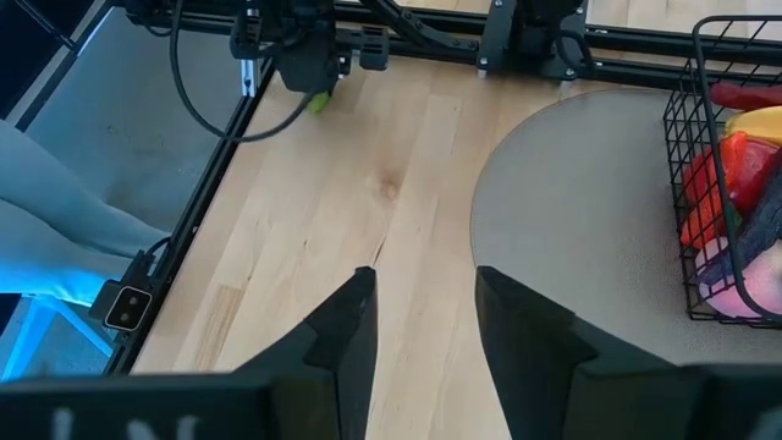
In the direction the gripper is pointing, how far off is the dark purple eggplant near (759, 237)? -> About 7.6 inches, forward only.
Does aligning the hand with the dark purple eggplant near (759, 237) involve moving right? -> yes
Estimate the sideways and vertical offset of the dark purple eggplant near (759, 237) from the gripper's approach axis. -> Go 11.2 inches right and 2.6 inches down.
